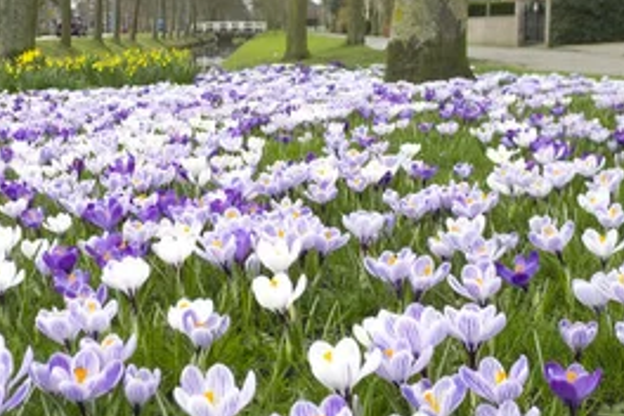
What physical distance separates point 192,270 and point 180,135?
2298mm

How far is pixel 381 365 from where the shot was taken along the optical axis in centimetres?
154

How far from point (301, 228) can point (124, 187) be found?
3.54 ft

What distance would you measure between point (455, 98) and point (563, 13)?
28931mm

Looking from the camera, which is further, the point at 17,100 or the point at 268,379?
the point at 17,100

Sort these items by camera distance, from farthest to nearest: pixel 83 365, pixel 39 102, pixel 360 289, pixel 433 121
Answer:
pixel 39 102 → pixel 433 121 → pixel 360 289 → pixel 83 365

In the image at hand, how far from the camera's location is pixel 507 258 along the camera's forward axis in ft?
8.81

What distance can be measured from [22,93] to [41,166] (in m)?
5.27

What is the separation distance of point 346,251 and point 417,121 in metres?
3.26

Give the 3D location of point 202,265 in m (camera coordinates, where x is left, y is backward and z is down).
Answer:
(0.29, -2.71, 0.15)

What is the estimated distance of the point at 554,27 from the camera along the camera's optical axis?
34.6 meters

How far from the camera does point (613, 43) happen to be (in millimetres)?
34786

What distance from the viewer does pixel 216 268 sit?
8.82 feet

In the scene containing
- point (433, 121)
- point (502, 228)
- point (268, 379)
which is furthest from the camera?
point (433, 121)

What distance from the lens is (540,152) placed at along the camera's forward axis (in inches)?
142

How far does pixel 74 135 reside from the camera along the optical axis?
546 cm

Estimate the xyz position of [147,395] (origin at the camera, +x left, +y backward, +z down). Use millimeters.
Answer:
(252, -1547, 289)

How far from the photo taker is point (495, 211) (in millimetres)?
3308

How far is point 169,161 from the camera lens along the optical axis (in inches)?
155

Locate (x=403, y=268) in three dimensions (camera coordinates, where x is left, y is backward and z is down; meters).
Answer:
(-0.18, -2.09, 0.12)

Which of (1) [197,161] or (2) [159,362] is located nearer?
(2) [159,362]

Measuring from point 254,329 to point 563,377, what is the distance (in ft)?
2.85

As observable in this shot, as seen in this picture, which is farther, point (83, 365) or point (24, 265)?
point (24, 265)
